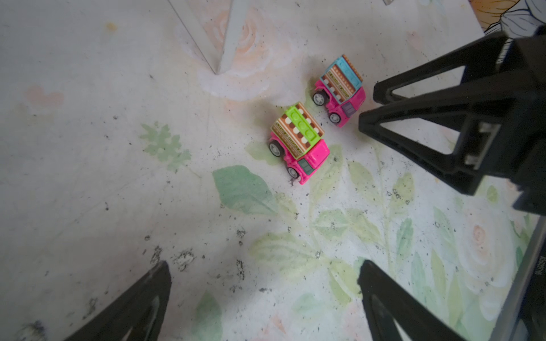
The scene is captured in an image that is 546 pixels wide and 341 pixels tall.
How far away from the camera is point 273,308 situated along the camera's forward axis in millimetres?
132

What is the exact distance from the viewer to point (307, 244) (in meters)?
0.15

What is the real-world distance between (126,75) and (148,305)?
126mm

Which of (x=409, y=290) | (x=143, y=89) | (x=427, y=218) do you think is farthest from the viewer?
(x=427, y=218)

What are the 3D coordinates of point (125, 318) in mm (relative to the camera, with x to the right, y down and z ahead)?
(-48, 49, 65)

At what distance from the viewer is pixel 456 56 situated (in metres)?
0.14

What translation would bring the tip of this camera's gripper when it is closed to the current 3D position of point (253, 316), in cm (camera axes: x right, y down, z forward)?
(-0.8, 4.3, 3.2)

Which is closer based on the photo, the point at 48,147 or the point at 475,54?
the point at 48,147

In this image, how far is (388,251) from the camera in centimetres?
18.3

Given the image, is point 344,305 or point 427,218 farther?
point 427,218

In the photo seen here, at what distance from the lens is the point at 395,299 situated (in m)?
0.07

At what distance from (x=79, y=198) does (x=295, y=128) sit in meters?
0.13

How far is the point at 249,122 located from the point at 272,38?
0.09 metres

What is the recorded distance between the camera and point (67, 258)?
9.8 cm

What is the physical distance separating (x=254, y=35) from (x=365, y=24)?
0.537 feet

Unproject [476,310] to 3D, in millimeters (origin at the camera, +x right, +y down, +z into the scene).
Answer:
(235, 153, 215)

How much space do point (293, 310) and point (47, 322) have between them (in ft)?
0.44

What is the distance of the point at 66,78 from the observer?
0.11m

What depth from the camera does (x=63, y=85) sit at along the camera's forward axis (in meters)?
0.11

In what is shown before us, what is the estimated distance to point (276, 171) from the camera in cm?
15.4

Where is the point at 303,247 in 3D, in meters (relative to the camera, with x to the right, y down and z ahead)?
(0.028, 0.061, 0.150)

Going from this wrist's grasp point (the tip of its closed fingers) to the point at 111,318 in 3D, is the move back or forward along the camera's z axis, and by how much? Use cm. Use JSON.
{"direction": "back", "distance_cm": 3.2}

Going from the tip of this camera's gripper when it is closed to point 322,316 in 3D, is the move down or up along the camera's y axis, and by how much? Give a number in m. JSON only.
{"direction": "down", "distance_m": 0.057}

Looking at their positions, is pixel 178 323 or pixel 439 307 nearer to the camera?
pixel 178 323

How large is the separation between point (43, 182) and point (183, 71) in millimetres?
101

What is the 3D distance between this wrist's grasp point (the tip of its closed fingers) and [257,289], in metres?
0.05

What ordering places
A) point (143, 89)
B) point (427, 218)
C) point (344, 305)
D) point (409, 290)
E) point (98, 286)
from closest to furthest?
point (98, 286) → point (143, 89) → point (344, 305) → point (409, 290) → point (427, 218)
